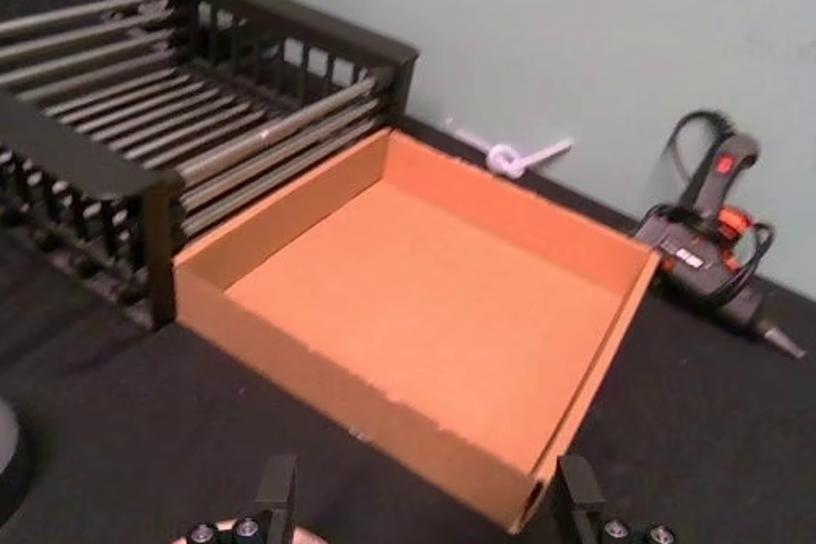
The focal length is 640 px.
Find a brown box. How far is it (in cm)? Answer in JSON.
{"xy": [445, 310], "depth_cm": 36.8}
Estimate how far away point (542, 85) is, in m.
0.479
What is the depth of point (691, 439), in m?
0.326
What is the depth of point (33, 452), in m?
0.260
